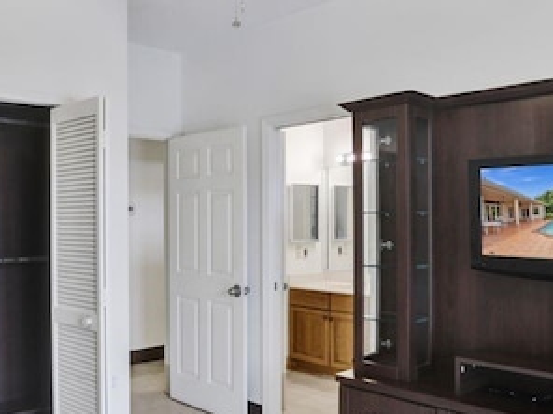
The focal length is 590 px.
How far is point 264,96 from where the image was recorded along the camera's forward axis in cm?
440

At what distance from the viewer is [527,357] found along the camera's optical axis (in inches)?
122

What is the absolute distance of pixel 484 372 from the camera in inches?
125

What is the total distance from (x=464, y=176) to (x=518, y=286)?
631mm

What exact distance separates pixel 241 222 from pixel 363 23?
60.6 inches

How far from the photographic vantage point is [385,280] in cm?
339

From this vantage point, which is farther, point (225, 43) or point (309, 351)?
point (309, 351)

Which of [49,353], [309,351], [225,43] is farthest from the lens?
[309,351]

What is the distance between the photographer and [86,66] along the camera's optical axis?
3649mm

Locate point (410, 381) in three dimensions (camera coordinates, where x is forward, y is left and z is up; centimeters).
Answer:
(318, -67, -90)

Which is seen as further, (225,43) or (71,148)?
(225,43)

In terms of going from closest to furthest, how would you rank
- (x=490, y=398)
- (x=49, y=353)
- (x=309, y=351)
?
(x=490, y=398)
(x=49, y=353)
(x=309, y=351)

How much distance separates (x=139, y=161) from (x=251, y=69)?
77.8 inches

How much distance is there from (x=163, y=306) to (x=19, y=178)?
9.08 feet

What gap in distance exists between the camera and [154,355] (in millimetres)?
6083

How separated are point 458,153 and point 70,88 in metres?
2.31

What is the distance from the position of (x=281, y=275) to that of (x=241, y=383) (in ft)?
2.72

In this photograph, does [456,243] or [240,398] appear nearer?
[456,243]

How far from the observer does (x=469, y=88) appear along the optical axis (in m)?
3.40

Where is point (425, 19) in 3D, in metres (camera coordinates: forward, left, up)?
(3.57, -0.82, 1.07)

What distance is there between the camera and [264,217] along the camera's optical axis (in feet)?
14.3

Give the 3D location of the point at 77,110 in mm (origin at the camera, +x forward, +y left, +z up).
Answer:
(3245, 1132, 549)

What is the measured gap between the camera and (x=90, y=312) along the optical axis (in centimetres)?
317
